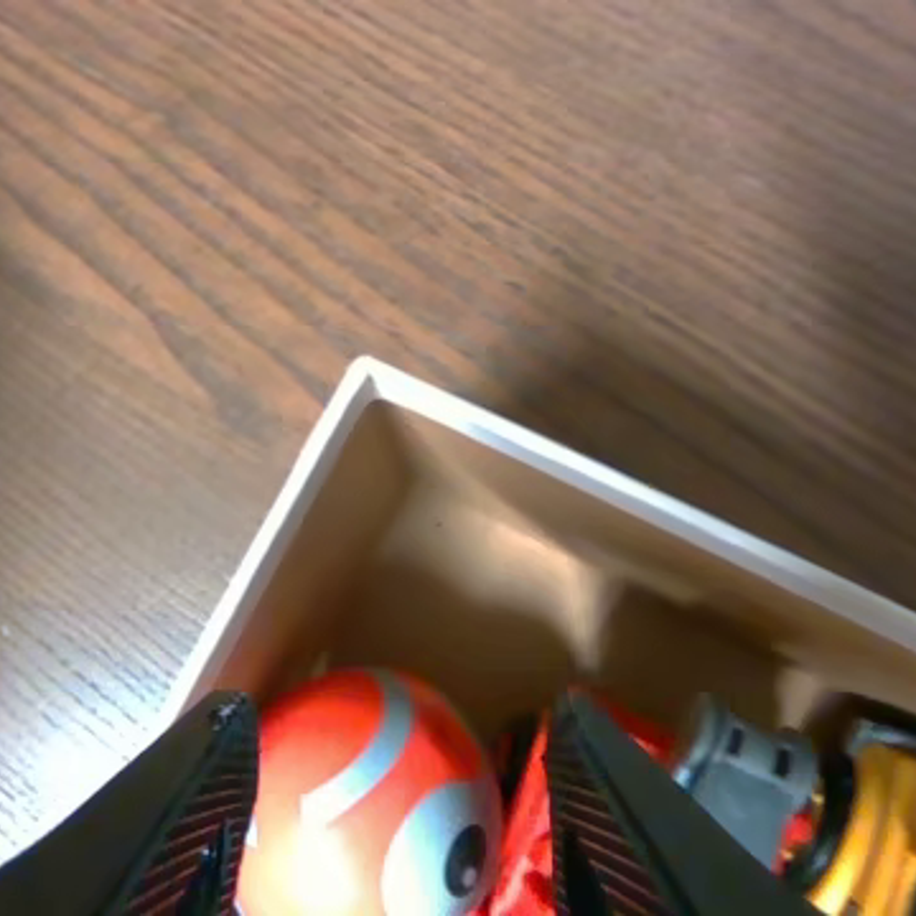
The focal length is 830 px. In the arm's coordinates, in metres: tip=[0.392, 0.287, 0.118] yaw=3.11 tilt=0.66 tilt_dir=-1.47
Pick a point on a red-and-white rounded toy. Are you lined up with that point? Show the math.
Red-and-white rounded toy: pixel (372, 838)
Where the gripper would land if lowered straight down: (431, 713)
Offset right in the picture ≈ -0.009 m
Offset up in the picture ≈ -0.020 m
Picture right, in the arm's axes = (cos(yaw), sin(yaw)) = (cos(3.11), sin(3.11)) = (-1.000, 0.032)
Picture up, in the arm's axes = (-sin(yaw), cos(yaw)) = (-0.032, -1.000)
Move = offset right × picture right + offset up × picture up = -0.009 × (-1.000, 0.032) + (-0.020) × (-0.032, -1.000) = (0.010, 0.020) m
Target = tip + move = (0.392, 0.287) + (0.010, 0.020) = (0.402, 0.307) m
Length of the move = √(0.010² + 0.020²) = 0.022 m
Lined up (within 0.02 m)? 0.022 ≥ 0.02, so no
